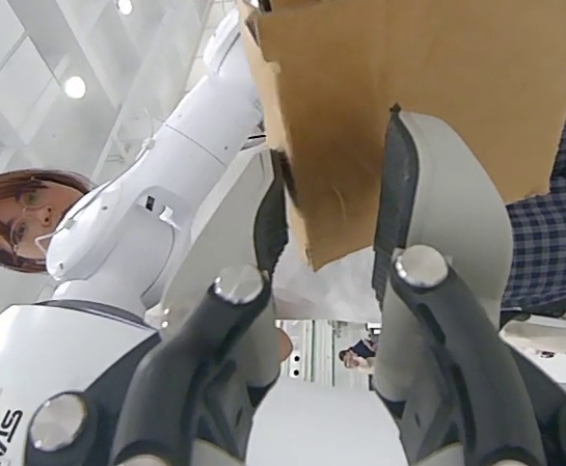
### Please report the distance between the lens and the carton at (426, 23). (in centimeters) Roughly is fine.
12 centimeters

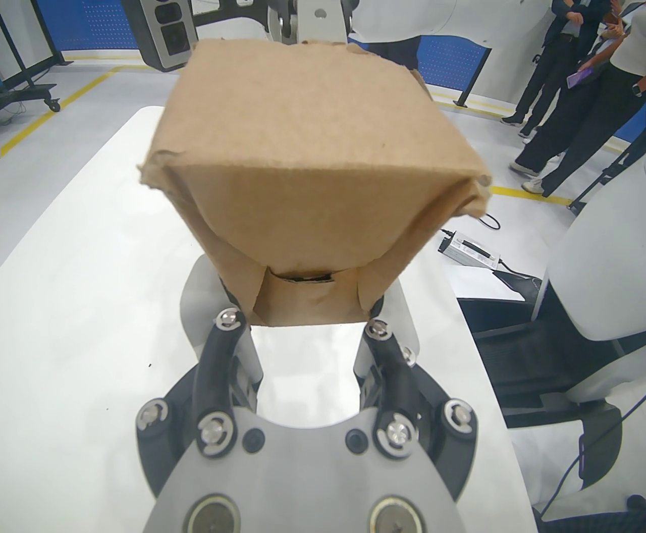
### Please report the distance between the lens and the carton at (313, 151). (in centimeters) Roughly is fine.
5 centimeters

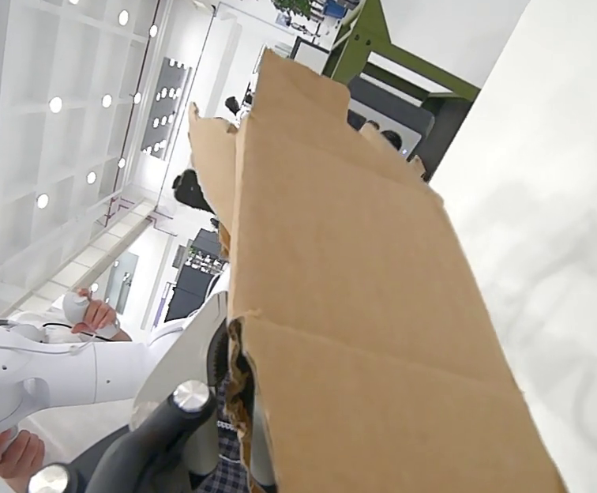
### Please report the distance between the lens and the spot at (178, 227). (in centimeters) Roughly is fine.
606 centimeters

